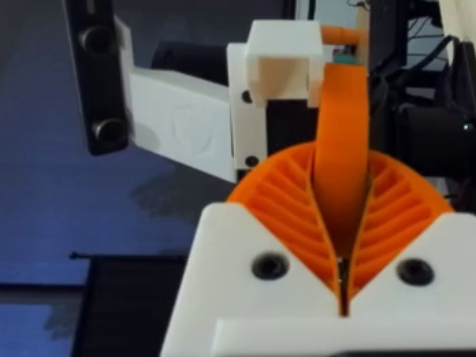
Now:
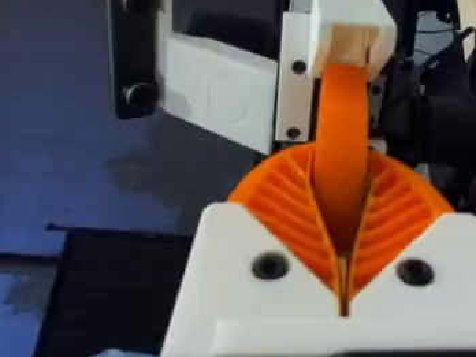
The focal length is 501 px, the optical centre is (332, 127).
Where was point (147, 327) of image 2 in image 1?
hidden
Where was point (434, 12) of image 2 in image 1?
[427, 18]
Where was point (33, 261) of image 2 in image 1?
[60, 290]
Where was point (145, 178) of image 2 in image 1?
[164, 201]
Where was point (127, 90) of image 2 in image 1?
[97, 128]
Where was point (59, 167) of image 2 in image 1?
[80, 196]
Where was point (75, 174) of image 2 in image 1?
[96, 201]
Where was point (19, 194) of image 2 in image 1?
[43, 225]
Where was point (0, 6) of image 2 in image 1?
[15, 42]
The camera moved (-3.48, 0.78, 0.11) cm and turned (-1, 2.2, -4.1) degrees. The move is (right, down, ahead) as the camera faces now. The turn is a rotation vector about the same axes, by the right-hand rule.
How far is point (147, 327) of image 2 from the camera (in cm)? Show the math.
Same point in image 1: hidden, so can't triangulate
Depth by eye ~ 163.1 cm
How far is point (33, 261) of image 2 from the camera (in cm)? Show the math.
Same point in image 1: (60, 290)
Lens distortion: small
Corrected for the turn = (60, 290) rotated by (1, -2.2, 4.1) degrees = (25, 263)
Disparity in x = 25 - 33 = -8 px, too small to triangulate
Depth by eye ~ 200.5 cm
